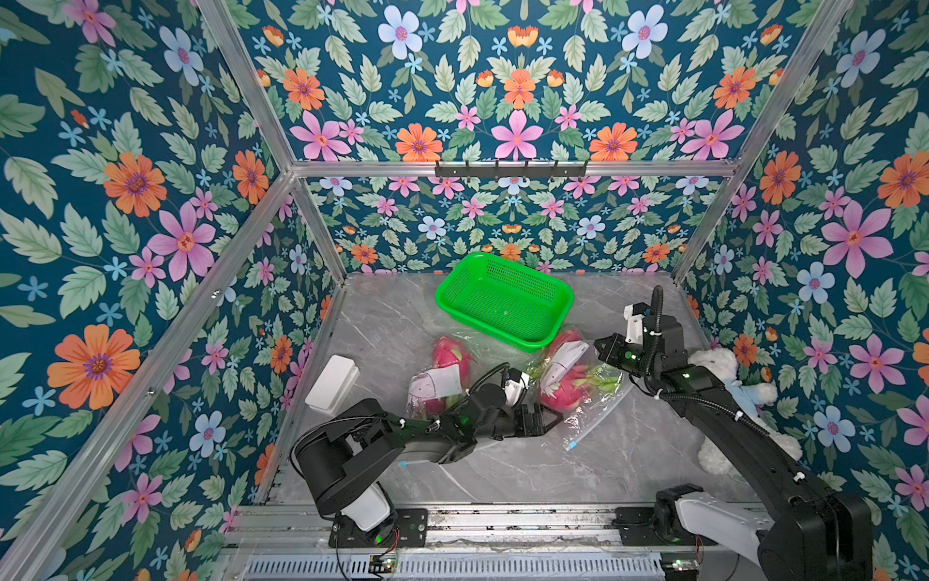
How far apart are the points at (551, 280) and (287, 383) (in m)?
0.808
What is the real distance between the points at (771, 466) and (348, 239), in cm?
115.6
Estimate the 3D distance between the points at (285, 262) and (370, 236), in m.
0.261
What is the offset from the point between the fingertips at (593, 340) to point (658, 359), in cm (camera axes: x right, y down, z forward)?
5.1, 1.4, -21.0
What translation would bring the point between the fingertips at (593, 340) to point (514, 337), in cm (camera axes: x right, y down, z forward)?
-17.7, 0.3, 12.8
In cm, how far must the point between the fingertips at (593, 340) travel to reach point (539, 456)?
30.7
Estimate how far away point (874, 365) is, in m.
0.640
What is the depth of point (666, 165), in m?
0.960
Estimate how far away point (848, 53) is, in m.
0.677
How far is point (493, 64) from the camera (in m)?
0.768
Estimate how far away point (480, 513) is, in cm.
78.2
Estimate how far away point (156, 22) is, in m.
0.595
